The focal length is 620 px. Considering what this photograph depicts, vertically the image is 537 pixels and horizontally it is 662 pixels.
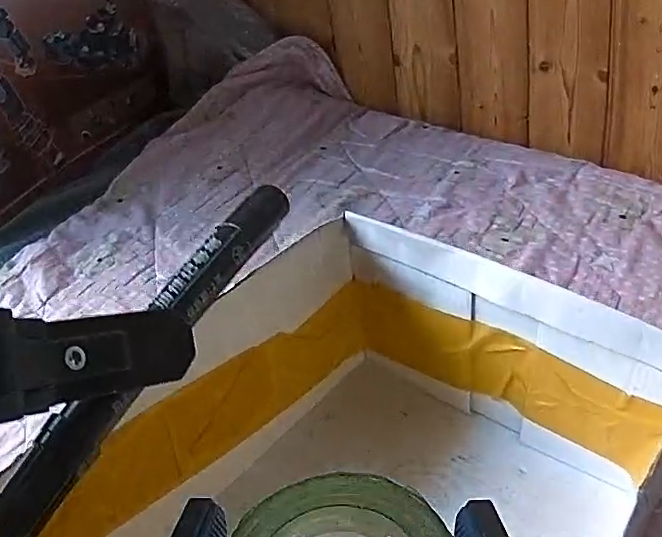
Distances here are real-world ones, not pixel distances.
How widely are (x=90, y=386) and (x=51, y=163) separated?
2.482 feet

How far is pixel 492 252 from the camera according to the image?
520 mm

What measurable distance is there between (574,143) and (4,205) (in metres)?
0.700

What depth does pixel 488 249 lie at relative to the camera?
0.524m

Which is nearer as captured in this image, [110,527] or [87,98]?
[110,527]

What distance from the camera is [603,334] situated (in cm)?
27.5

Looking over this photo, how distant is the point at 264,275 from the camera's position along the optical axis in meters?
0.333

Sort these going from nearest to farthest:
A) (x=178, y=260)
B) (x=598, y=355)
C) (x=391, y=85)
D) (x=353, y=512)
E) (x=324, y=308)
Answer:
(x=353, y=512)
(x=598, y=355)
(x=324, y=308)
(x=178, y=260)
(x=391, y=85)

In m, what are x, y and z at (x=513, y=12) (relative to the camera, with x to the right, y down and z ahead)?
(0.192, -0.280, 0.602)

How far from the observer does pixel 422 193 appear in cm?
61.4

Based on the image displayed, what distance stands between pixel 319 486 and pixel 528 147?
641 millimetres

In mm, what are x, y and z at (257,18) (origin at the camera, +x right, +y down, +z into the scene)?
(-103, -356, 819)

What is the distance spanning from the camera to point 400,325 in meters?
0.383

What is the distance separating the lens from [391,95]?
0.771 meters

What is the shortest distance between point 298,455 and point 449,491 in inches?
3.86

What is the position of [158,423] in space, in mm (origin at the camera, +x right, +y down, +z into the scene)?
(-90, 79, 303)

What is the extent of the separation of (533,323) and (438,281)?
5.9 centimetres

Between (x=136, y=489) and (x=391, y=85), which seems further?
(x=391, y=85)

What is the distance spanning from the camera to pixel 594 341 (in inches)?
11.03

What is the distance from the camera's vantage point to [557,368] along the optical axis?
308 millimetres

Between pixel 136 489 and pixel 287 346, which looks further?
pixel 287 346

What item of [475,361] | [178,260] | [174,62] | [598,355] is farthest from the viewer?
[174,62]

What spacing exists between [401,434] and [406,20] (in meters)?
0.518
